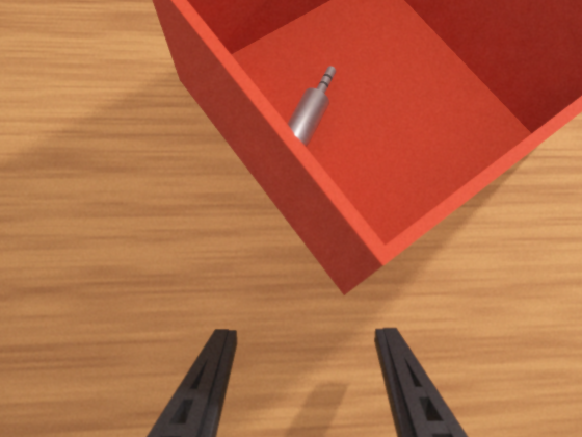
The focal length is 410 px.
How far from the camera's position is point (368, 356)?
0.421 ft

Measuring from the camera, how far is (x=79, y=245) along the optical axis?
136 millimetres

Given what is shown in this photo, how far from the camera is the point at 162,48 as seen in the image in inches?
6.31

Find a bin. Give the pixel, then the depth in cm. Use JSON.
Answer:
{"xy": [389, 91], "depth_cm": 15.6}

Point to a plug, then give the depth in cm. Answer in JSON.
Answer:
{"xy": [311, 108], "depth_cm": 14.0}

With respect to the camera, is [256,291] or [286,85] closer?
[256,291]

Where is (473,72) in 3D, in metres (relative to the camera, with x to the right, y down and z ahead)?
(0.072, -0.058, 0.160)

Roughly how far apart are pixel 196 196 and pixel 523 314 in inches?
4.65

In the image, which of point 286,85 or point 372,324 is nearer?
point 372,324

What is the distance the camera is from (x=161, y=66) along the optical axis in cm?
15.8

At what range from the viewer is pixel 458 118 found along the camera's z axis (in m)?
0.153

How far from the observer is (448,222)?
144 millimetres

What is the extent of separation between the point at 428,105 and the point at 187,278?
0.354 ft

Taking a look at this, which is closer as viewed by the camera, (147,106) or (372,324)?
(372,324)

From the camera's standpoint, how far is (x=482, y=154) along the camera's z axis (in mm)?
149

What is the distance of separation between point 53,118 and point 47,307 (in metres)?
0.067

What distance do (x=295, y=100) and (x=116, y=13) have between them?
0.079m

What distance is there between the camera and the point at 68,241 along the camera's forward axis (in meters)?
0.136

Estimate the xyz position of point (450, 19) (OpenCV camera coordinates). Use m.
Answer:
(0.061, -0.076, 0.155)
